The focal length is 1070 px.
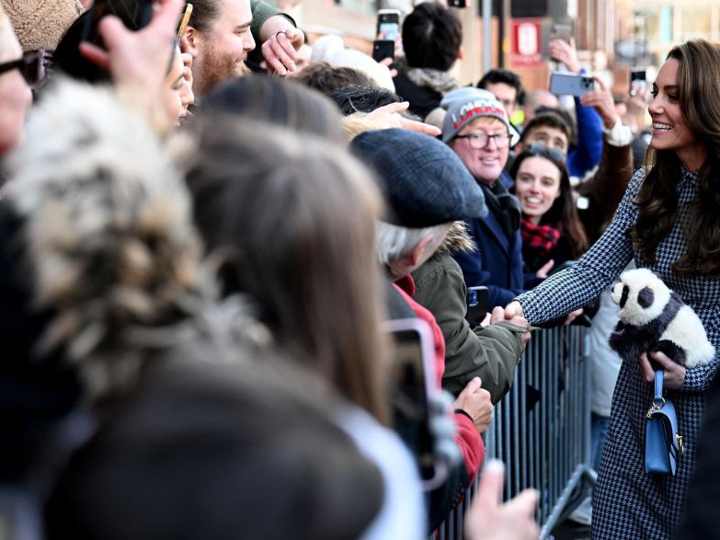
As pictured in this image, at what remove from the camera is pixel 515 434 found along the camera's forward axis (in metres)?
4.92

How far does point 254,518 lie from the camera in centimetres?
115

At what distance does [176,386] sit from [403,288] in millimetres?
1636

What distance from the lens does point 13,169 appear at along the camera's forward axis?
1.44 m

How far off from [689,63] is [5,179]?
7.96 ft

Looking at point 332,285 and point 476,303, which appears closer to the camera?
point 332,285

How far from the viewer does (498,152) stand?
515cm

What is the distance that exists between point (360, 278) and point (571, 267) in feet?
9.73

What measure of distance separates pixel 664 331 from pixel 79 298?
276 centimetres

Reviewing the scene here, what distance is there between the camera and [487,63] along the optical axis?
11133 millimetres

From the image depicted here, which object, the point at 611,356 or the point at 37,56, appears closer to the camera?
the point at 37,56

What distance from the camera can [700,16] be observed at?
219 feet

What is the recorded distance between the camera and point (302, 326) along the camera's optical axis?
137cm

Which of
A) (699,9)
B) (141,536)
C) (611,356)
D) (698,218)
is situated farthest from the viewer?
(699,9)

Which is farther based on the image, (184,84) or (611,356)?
(611,356)

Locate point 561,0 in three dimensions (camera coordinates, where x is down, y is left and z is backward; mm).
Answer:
(-7875, -5885, -31168)

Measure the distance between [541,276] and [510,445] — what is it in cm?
107

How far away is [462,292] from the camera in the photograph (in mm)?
3178

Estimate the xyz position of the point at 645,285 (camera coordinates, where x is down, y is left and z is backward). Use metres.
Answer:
(0.05, -0.99, -3.68)

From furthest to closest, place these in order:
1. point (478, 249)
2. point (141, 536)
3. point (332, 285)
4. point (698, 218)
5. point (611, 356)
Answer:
point (611, 356), point (478, 249), point (698, 218), point (332, 285), point (141, 536)

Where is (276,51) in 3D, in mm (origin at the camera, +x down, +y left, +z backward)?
(-867, 333, -4273)

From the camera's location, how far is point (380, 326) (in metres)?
1.44

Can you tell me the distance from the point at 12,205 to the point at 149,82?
1.84ft
